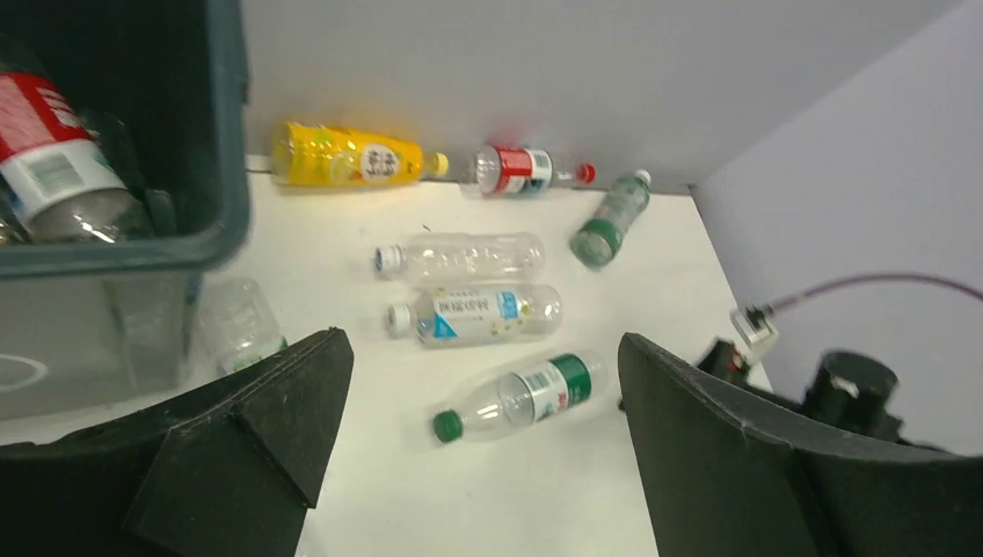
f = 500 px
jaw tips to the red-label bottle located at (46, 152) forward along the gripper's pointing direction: 0.179 metres
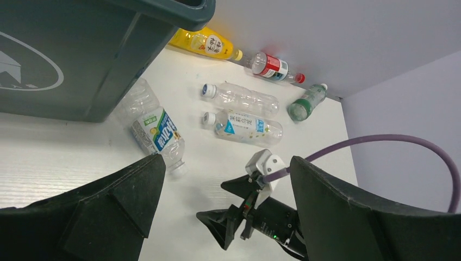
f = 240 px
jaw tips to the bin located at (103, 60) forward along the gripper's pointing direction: 0.110 metres
